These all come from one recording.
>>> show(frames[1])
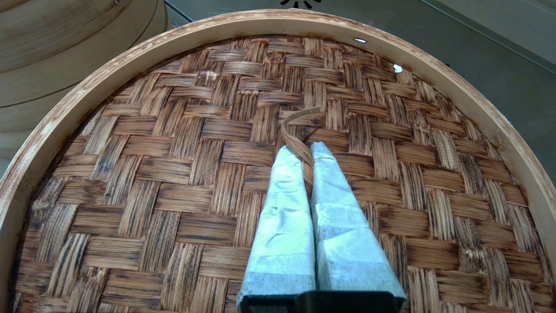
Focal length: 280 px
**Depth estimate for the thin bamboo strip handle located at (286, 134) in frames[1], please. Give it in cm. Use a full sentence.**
The range from the camera to the thin bamboo strip handle located at (286, 134) in frames[1] is 14.4 cm.

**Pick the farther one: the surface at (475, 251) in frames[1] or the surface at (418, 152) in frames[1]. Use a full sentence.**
Comparing the surface at (475, 251) in frames[1] with the surface at (418, 152) in frames[1], the object at greater depth is the surface at (418, 152) in frames[1].

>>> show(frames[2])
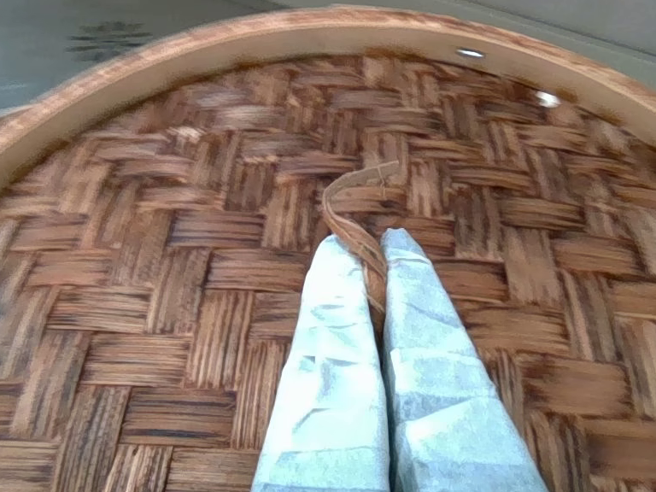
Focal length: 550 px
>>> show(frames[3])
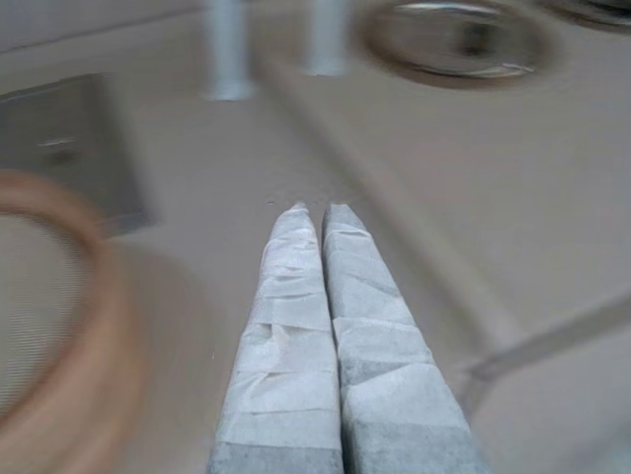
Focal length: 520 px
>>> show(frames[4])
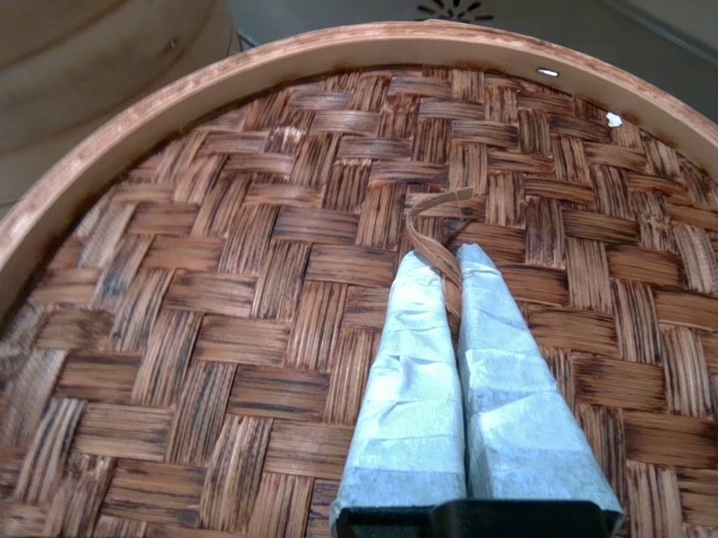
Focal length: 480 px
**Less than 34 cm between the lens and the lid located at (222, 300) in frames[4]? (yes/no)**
yes

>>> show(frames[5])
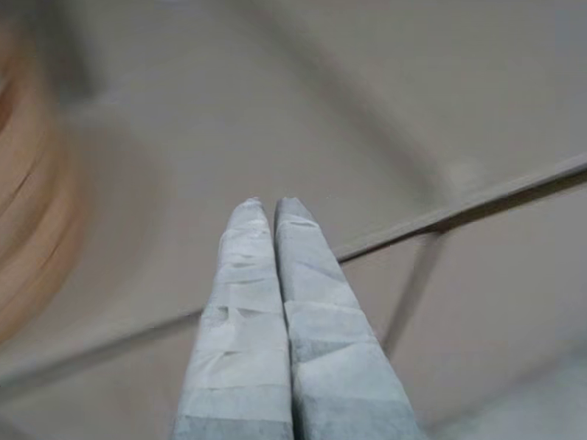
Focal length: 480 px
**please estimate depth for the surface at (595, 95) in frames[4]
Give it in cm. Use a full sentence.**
From the lens, the surface at (595, 95) in frames[4] is about 18.1 cm away.

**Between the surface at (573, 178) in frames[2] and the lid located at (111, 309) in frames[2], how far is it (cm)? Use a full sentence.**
A string stretched from the lid located at (111, 309) in frames[2] to the surface at (573, 178) in frames[2] would measure 14.5 cm.

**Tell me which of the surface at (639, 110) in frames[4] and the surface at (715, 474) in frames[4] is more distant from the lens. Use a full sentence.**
Of the surface at (639, 110) in frames[4] and the surface at (715, 474) in frames[4], the camera is farther from the surface at (639, 110) in frames[4].

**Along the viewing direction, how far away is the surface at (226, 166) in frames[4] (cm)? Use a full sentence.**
Looking through the camera, the surface at (226, 166) in frames[4] is about 17.5 cm away.

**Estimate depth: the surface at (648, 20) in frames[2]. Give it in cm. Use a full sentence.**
The camera sees the surface at (648, 20) in frames[2] at a depth of 56.8 cm.

